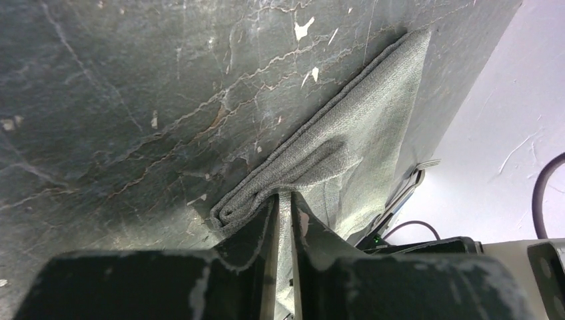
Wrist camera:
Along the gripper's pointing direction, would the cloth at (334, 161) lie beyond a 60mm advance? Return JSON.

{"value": false}

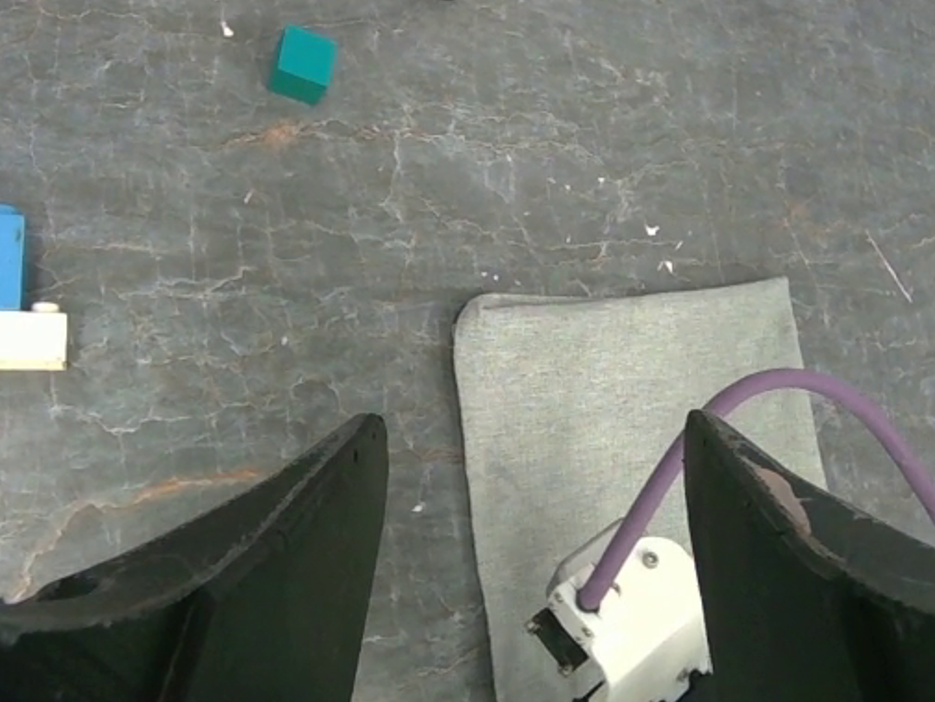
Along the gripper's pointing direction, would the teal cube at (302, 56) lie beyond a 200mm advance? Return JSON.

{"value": true}

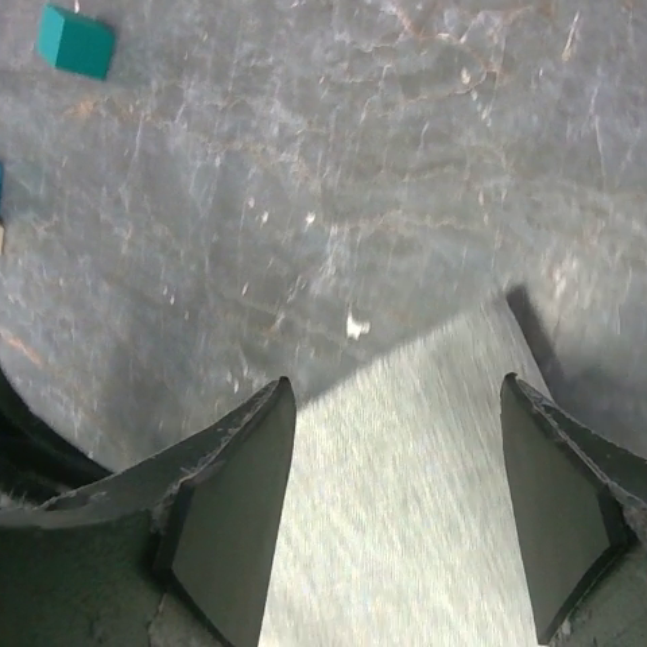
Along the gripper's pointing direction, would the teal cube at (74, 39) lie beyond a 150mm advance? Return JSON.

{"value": true}

